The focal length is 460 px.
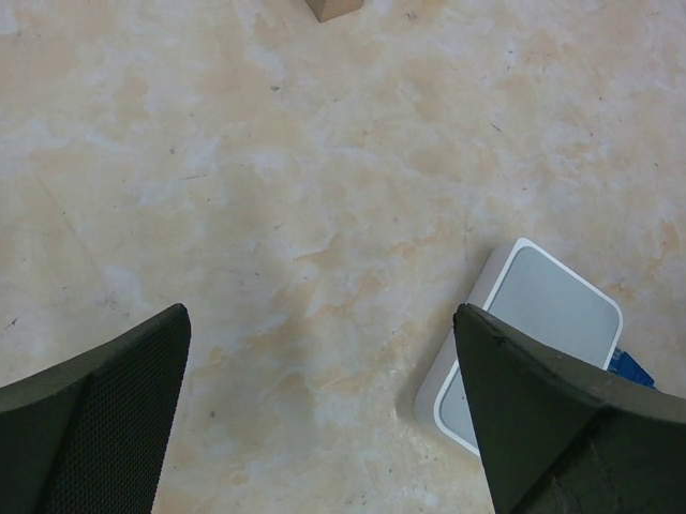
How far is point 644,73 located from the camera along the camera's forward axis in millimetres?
316

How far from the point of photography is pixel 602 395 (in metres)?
0.080

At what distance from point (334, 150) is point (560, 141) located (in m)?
0.141

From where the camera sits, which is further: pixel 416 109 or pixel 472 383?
pixel 416 109

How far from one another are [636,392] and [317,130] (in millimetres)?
195

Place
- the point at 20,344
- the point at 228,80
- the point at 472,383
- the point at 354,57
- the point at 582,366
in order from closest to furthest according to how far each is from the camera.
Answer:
the point at 582,366, the point at 472,383, the point at 20,344, the point at 228,80, the point at 354,57

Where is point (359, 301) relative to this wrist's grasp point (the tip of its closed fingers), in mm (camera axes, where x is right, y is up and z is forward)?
(15, -2, 77)

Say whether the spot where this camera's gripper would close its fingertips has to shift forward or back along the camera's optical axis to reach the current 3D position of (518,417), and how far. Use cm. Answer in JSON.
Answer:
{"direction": "back", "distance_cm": 4.6}

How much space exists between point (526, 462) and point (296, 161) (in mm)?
176

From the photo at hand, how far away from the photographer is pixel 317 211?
232 millimetres

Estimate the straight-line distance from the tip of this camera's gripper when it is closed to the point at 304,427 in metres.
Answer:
0.081

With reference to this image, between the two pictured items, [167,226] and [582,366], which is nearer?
[582,366]

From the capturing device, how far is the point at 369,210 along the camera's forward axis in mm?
239

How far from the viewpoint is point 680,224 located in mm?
291

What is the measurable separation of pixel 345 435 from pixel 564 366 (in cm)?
13.5

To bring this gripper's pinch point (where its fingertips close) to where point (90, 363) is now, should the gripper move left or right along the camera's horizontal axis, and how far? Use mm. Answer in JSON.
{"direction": "left", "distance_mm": 45}

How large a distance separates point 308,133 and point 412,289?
3.81 inches

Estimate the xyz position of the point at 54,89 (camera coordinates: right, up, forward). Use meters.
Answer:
(-0.137, 0.080, 0.212)

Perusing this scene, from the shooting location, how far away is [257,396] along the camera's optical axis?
0.204 m

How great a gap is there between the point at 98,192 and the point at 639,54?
349 millimetres

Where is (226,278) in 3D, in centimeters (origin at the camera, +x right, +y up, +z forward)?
(-5.4, -1.0, 21.2)

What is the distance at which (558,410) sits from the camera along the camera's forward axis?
0.284ft

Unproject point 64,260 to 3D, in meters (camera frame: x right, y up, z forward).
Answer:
(-0.121, -0.002, 0.196)

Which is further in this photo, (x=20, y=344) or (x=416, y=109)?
(x=416, y=109)

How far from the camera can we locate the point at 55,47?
0.711ft

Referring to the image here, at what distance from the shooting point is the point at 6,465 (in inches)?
2.37

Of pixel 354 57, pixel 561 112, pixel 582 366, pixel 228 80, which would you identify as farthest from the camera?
pixel 561 112
